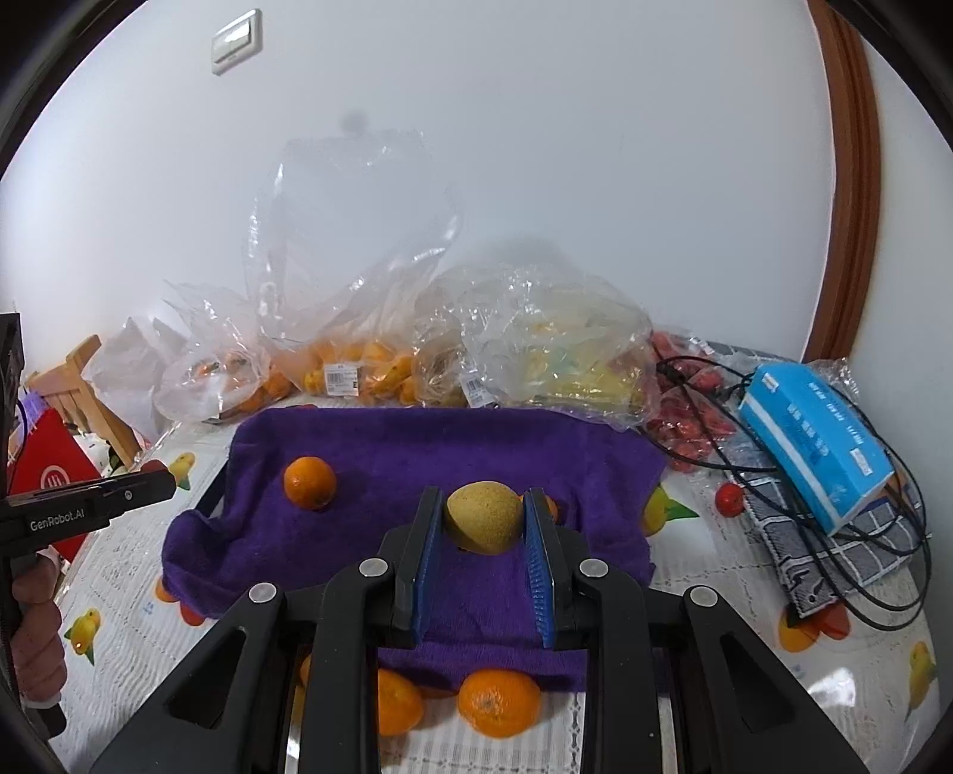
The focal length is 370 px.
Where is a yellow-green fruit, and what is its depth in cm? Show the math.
Location: (484, 511)
Opposite edges: (482, 554), (486, 481)
Size in the image = sqrt((486 - 482)**2 + (554 - 481)**2) = 73 px
Physical size ~ 2.3 cm
Distance = focal length * physical size / size in the image = 370 * 2.3 / 73 = 11.7 cm
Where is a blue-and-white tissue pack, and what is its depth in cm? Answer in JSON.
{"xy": [792, 431], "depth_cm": 22.2}
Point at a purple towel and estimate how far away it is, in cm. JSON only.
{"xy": [600, 474], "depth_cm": 24.5}
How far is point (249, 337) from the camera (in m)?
0.292
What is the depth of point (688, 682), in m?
0.046
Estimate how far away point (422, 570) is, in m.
0.077
